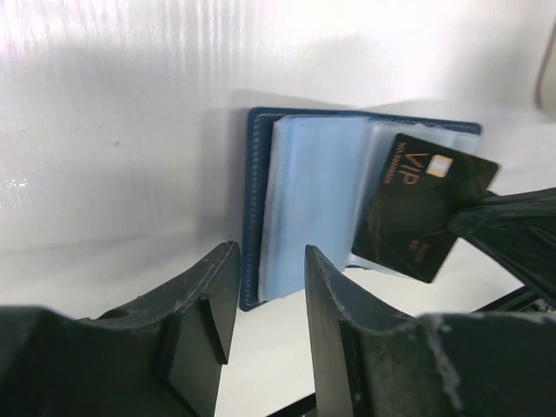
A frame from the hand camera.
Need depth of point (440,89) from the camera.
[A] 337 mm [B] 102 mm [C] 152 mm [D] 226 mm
D
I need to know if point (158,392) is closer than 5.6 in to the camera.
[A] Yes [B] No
A
